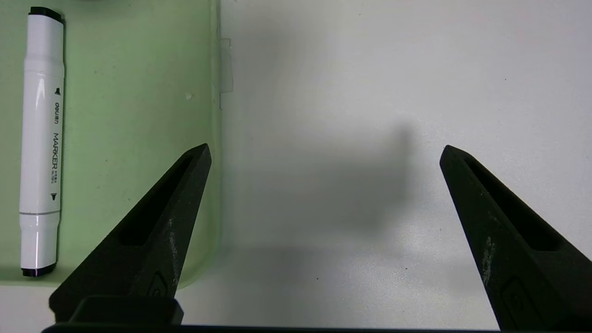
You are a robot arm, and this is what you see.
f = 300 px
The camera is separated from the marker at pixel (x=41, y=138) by 6.6 inches.
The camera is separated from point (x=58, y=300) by 2.5 inches.
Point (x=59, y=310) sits 2.4 inches from the camera.
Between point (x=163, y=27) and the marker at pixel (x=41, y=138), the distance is 3.7 inches.
